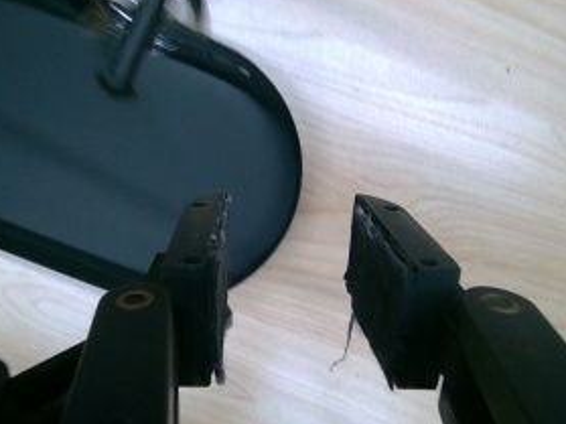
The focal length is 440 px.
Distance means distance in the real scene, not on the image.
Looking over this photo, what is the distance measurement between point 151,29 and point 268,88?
81mm

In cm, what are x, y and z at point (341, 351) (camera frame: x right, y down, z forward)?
(3.6, 8.8, 28.0)

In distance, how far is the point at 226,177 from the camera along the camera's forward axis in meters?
0.271

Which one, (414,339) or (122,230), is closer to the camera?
(414,339)

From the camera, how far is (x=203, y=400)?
0.276m

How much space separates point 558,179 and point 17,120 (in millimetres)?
340

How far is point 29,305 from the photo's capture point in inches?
10.57

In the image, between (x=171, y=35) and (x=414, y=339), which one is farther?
(x=171, y=35)

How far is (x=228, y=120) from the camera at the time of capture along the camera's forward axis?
0.270 meters

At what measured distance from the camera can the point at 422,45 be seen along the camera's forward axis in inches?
10.96

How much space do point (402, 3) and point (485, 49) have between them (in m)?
0.059

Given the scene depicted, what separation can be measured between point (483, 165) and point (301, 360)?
6.57 inches

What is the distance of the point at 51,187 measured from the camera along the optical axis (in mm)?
265

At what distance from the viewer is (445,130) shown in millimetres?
281

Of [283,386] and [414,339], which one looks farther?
[283,386]

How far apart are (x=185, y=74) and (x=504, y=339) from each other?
24.5 centimetres

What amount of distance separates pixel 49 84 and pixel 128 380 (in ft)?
0.868

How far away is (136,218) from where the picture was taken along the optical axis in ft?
0.881

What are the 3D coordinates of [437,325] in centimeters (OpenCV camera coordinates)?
(2.7, 2.0, 7.9)

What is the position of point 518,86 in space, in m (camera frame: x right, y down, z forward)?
(0.145, -0.078, 0.283)

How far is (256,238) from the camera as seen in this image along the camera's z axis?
10.73 inches
